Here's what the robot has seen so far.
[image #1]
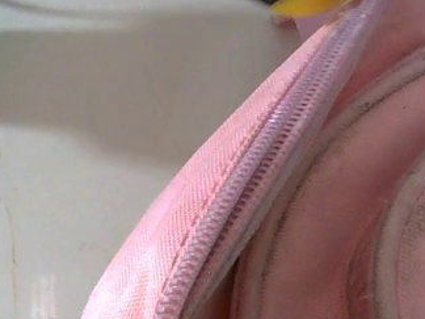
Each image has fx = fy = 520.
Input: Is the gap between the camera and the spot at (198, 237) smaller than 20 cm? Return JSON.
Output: {"value": true}
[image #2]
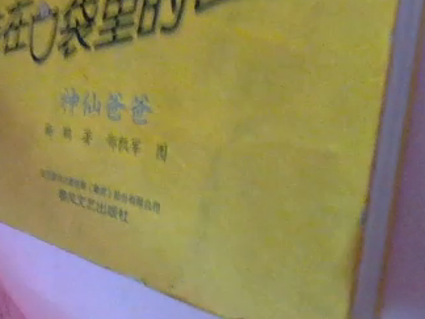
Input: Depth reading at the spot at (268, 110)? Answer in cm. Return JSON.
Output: {"value_cm": 9.4}
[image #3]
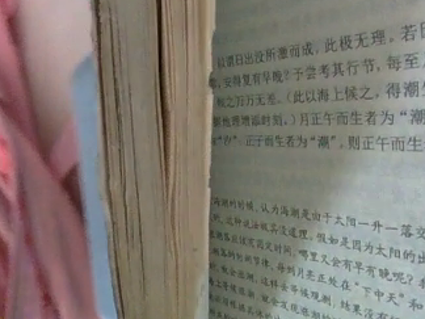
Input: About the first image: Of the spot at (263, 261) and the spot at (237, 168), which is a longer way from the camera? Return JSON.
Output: {"value": "spot at (263, 261)"}
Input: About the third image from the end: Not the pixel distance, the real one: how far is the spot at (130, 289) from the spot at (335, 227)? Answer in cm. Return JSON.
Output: {"value_cm": 8.0}
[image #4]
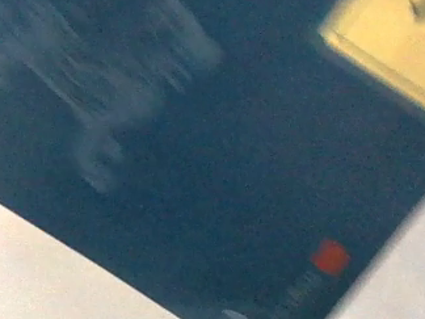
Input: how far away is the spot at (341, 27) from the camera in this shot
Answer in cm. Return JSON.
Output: {"value_cm": 12.2}
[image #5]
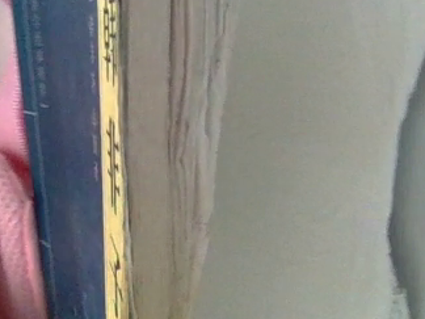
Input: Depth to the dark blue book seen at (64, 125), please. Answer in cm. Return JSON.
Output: {"value_cm": 15.4}
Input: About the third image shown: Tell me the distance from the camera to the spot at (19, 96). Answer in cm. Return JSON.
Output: {"value_cm": 38.8}
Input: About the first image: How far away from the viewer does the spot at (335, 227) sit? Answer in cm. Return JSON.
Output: {"value_cm": 15.6}
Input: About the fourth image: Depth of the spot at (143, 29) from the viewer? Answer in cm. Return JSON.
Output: {"value_cm": 11.8}
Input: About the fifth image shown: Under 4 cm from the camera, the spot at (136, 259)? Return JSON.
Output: {"value": false}
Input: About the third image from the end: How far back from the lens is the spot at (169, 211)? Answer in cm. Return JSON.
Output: {"value_cm": 7.3}
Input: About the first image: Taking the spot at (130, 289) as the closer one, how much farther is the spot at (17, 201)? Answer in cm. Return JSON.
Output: {"value_cm": 16.6}
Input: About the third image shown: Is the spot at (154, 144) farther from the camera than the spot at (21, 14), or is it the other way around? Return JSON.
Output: {"value": "spot at (21, 14)"}
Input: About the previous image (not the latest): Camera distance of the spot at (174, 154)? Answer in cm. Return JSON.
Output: {"value_cm": 12.4}
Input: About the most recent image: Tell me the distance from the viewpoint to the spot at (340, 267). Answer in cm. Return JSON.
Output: {"value_cm": 14.5}
